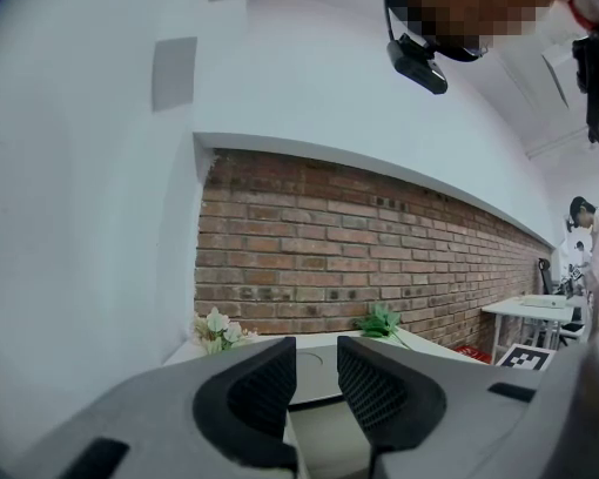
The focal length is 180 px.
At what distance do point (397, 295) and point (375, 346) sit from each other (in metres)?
0.746

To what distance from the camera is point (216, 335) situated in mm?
427

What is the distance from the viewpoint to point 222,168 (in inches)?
25.40

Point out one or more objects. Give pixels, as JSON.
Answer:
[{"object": "drawer", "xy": [334, 451]}]

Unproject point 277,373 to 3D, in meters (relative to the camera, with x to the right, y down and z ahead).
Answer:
(-0.014, 0.075, 0.084)

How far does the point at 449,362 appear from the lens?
53 millimetres

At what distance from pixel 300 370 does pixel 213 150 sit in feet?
2.553

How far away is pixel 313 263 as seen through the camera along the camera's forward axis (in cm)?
64.9

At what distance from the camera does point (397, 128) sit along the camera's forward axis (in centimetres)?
64.1

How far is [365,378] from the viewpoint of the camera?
7.1cm

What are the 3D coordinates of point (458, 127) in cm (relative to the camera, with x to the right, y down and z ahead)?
(100.1, -75.4, 78.5)

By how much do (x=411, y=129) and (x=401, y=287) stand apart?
73.6cm

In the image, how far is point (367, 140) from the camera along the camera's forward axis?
1.967 ft

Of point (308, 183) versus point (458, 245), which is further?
point (458, 245)

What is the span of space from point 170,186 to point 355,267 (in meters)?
0.678

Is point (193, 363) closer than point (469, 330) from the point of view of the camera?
Yes

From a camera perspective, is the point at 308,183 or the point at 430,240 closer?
the point at 308,183

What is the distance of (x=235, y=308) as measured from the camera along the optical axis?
576 millimetres
